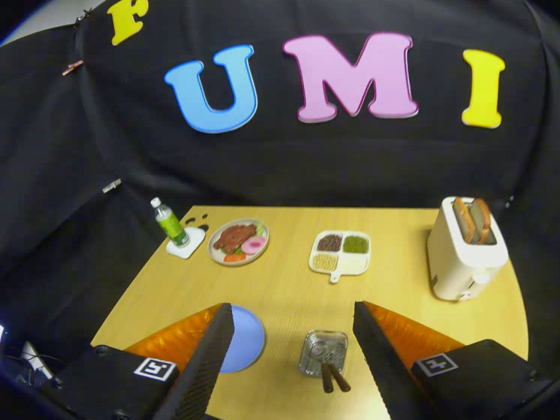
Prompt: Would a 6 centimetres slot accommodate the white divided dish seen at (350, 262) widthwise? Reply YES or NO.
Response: NO

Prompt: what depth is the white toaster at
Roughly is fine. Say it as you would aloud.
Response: thirty-five centimetres

